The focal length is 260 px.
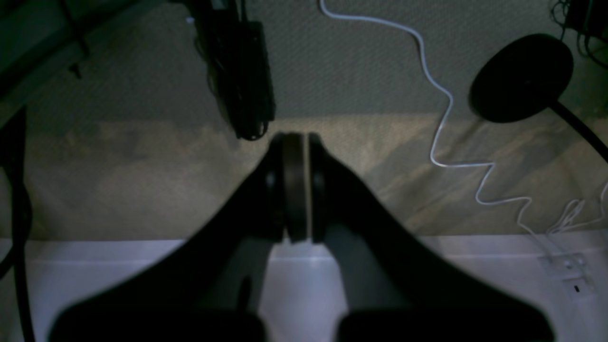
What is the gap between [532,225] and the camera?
95.4 centimetres

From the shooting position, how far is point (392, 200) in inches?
33.27

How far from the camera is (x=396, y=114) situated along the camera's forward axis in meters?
0.653

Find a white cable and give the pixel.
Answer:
(441, 122)

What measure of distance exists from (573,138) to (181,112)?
1.038 m

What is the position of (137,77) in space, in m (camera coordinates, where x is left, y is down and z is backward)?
(0.358, -0.202, -0.555)

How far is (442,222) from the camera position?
36.28 inches

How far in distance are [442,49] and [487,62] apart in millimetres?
107

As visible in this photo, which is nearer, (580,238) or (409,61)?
(409,61)

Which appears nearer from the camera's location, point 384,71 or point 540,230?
point 384,71

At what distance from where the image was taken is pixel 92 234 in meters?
0.905

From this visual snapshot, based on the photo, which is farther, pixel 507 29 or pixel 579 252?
pixel 579 252

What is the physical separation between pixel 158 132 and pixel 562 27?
92.5 centimetres

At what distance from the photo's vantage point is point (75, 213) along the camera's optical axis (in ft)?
2.729

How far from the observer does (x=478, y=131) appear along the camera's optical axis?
2.243ft

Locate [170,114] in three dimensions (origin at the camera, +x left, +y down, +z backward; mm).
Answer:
(319, -135, -616)

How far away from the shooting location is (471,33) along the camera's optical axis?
0.535 metres

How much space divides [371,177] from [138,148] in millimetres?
646
